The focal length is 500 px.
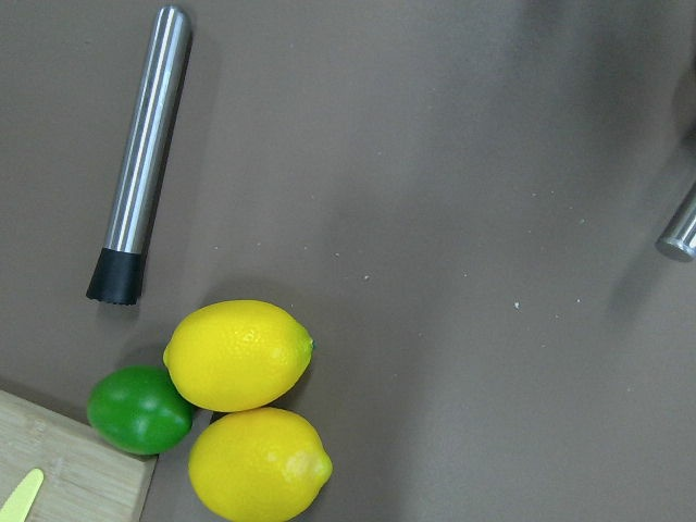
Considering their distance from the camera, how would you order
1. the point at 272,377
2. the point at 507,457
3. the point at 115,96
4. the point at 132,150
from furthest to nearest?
the point at 115,96, the point at 132,150, the point at 507,457, the point at 272,377

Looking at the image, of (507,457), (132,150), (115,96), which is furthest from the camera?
(115,96)

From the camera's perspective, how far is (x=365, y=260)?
1.096 feet

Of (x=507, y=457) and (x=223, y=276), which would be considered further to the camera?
(x=223, y=276)

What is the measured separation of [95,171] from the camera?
1.200ft

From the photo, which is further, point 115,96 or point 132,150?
point 115,96

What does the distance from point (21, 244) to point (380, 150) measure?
275 mm

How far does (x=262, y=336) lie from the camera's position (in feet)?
0.953

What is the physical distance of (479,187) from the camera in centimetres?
32.4

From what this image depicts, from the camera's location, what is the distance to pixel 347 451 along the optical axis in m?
0.332

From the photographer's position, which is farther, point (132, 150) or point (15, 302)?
point (15, 302)

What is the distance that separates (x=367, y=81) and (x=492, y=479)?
0.271 meters

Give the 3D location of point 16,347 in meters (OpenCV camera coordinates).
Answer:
(-0.246, 0.065, 0.371)

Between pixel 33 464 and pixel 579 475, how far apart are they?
14.30 inches

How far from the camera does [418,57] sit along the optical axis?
0.333 meters

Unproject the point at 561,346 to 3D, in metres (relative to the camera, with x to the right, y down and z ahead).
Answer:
(0.133, 0.054, 0.314)

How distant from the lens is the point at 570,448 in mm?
311

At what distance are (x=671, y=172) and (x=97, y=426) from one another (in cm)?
38.8

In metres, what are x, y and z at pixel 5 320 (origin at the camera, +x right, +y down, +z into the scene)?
(-0.256, 0.045, 0.374)

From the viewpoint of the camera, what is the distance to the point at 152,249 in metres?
0.357

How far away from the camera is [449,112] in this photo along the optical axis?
12.94 inches

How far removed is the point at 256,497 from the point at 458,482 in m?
0.129
